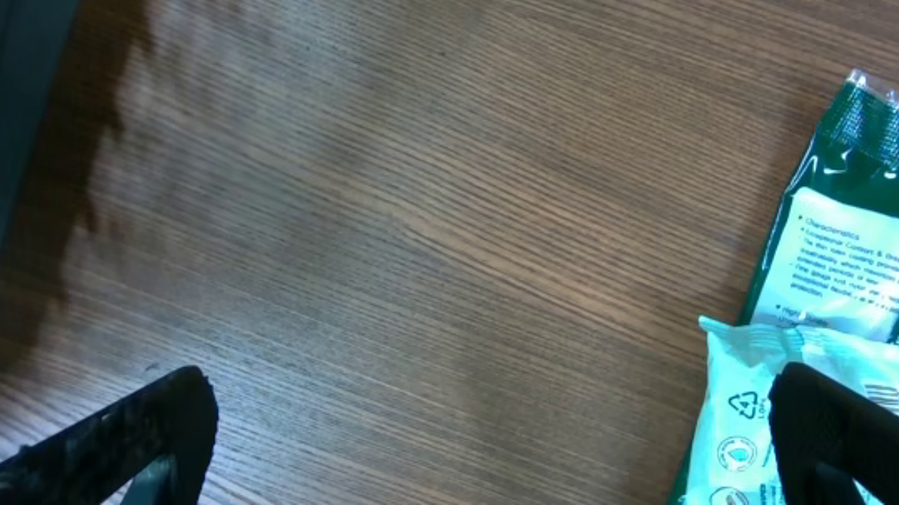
- Is the separation between the package near (x=889, y=372) and the tool tip below 0.2 m?
= yes
